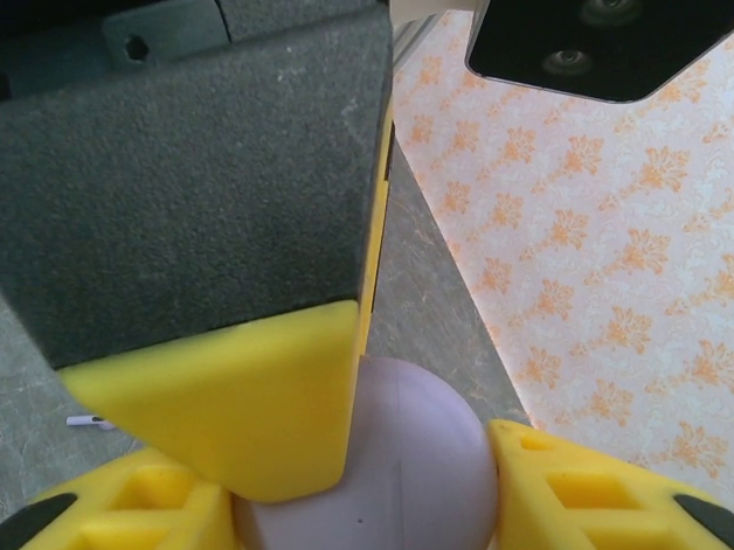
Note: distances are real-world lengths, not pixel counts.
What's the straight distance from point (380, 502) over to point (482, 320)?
The straight-line distance between point (380, 502) and point (482, 320) is 604 mm.
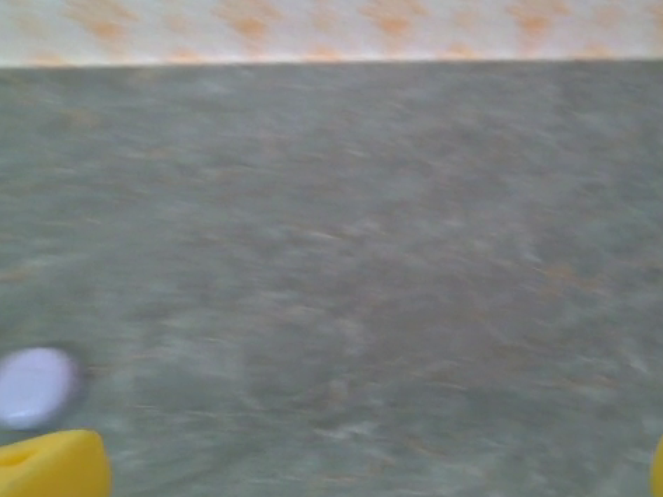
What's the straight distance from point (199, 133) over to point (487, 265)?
The straight-line distance between point (199, 133) and point (487, 265) is 274 mm.
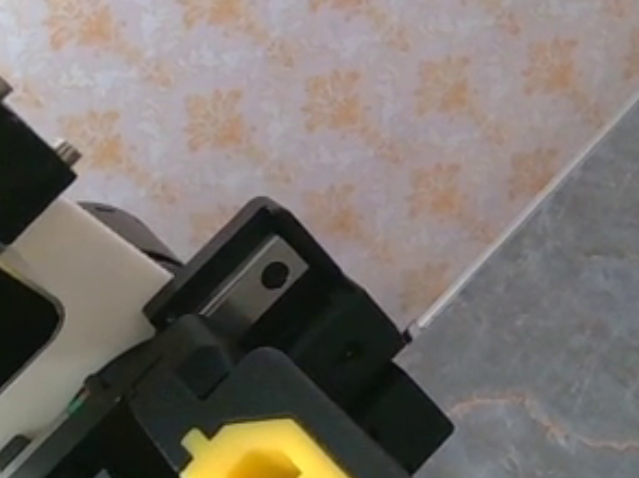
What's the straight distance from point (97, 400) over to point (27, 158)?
The straight-line distance between point (97, 400) and point (27, 158) is 48 mm.
